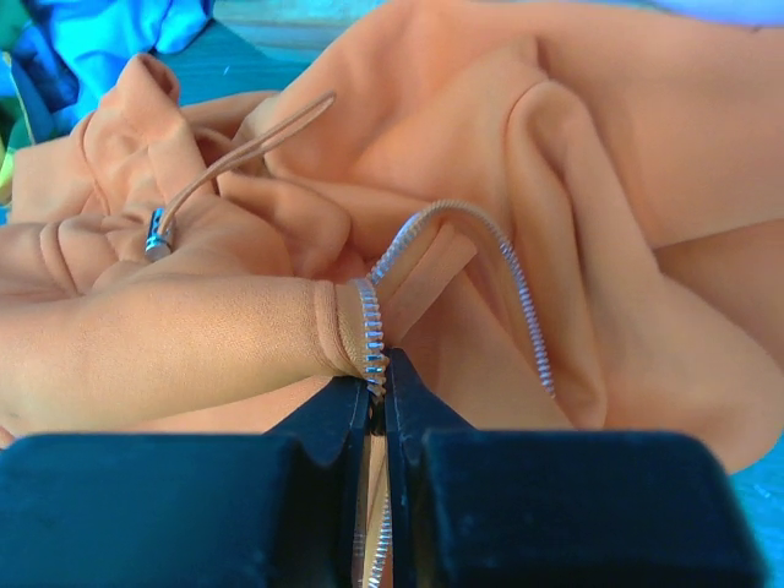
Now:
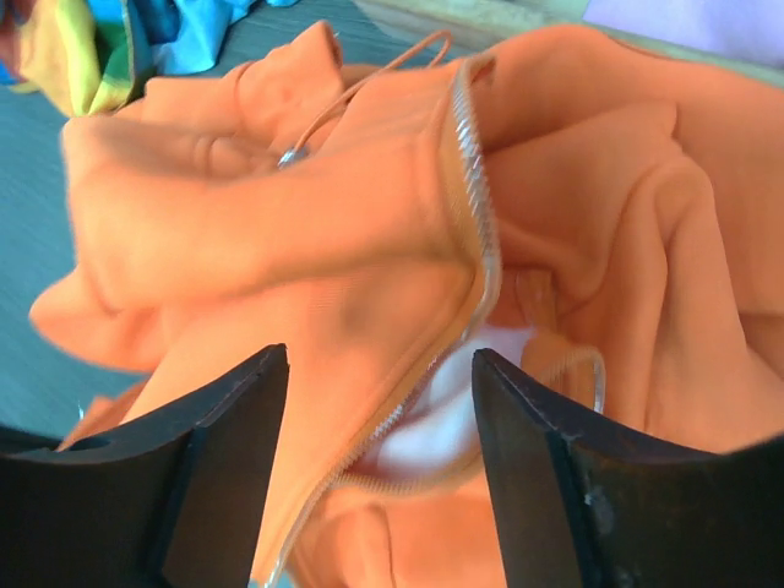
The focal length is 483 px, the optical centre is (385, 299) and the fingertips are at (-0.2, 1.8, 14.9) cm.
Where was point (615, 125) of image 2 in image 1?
[480, 72]
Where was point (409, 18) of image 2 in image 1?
[279, 32]
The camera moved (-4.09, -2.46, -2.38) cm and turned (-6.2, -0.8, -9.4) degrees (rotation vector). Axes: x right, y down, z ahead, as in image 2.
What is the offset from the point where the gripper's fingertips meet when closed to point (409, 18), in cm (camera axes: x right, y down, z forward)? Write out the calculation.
Same point in image 1: (279, 32)
Lens distortion: small
Without the rotation = (279, 32) rotated by (6.2, 0.8, 9.4) degrees = (331, -55)
Parallax in x = 331 - 409 = -78 px
Pixels from centre = 331 - 385 = -54 px
Depth = (focal length · move right - pixels from centre · move ahead) / parallax = (483 · (-4.09) - (-54) · (-2.38)) / (-78) = (-1975.47 - 128.52) / (-78) = -2103.99 / (-78) = 27.0 cm
Right of the camera = (x - centre x) · depth / focal length = (409 - 385) · 27.0 / 483 = 1.3 cm
Down from the camera = (y - centre y) · depth / focal length = (18 - 299) · 27.0 / 483 = -15.7 cm
Offset = (right, down, depth) - fingertips = (1.3, -15.7, 27.0) - (-0.2, 1.8, 14.9) = (1.5, -17.5, 12.1) cm
Between the fingers? no
